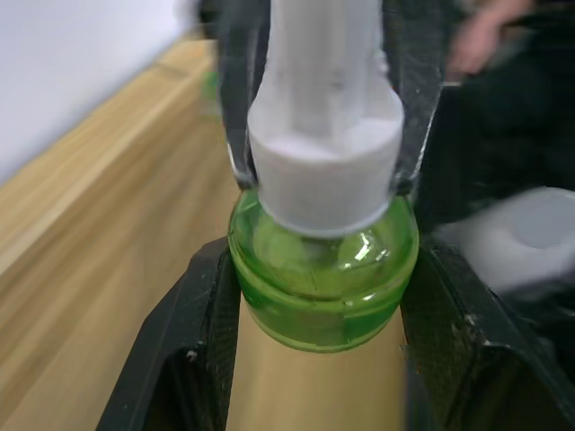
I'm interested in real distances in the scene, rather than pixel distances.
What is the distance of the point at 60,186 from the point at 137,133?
0.099m

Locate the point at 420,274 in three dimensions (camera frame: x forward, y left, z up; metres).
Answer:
(0.075, -0.028, -0.013)

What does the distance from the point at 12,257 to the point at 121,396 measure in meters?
0.239

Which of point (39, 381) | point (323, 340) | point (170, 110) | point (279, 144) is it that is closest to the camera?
point (279, 144)

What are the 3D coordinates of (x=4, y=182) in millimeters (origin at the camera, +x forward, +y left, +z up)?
(279, 227, 25)

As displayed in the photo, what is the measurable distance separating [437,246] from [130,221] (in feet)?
0.827

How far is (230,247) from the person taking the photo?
0.251 ft

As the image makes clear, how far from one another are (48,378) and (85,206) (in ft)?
0.436

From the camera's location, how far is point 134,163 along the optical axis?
12.77 inches

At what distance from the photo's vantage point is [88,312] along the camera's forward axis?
0.713 feet

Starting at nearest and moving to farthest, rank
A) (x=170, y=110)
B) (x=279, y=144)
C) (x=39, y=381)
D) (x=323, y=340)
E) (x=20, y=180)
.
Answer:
(x=279, y=144), (x=323, y=340), (x=39, y=381), (x=20, y=180), (x=170, y=110)

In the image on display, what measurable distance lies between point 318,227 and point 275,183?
0.034ft

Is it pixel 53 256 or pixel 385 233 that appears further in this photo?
pixel 53 256

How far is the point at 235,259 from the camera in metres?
0.074

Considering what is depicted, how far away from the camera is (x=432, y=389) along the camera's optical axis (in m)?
0.071

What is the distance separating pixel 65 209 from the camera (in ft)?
0.888

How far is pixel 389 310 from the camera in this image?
7.6 cm

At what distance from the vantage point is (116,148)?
1.101 feet

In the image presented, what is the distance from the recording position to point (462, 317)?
2.41 inches

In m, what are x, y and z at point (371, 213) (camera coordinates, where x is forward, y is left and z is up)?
(0.061, -0.014, 0.000)

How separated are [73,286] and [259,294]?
20.6 cm

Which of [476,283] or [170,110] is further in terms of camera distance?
[170,110]

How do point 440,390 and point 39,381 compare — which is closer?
point 440,390
